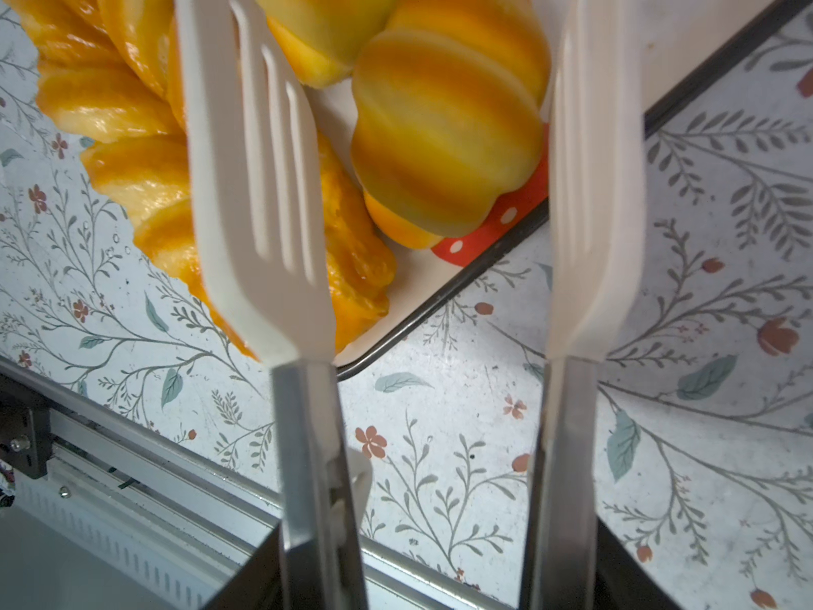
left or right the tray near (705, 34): right
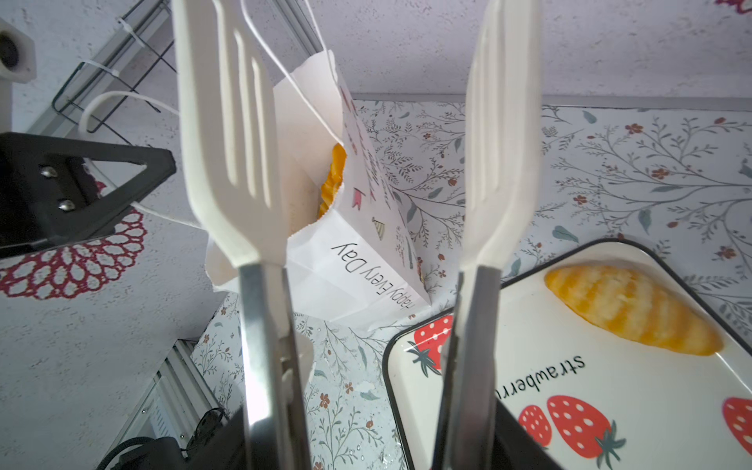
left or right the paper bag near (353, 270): left
